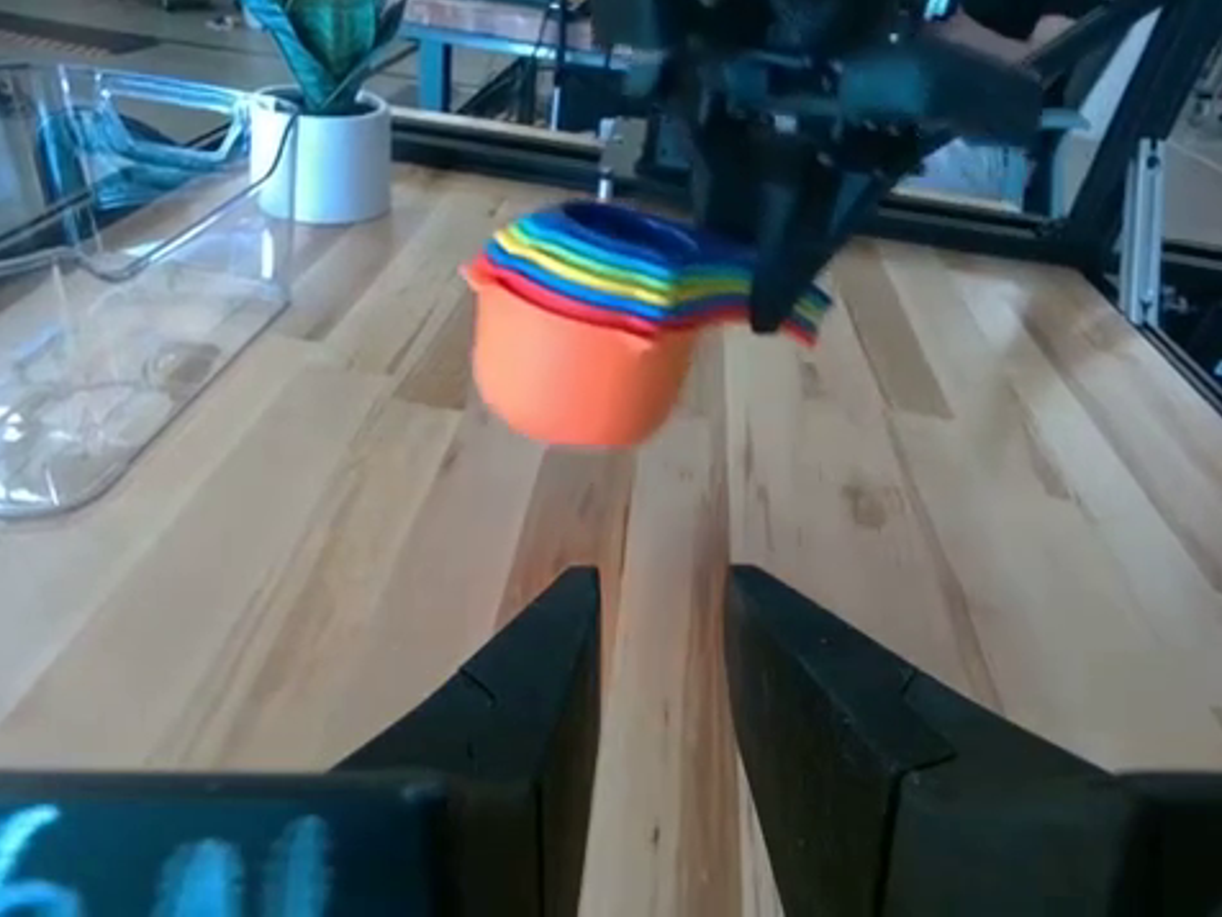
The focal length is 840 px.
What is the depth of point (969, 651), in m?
0.321
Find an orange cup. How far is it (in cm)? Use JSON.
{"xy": [576, 378], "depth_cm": 28.7}
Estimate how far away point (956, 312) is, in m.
0.607
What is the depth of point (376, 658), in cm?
28.4
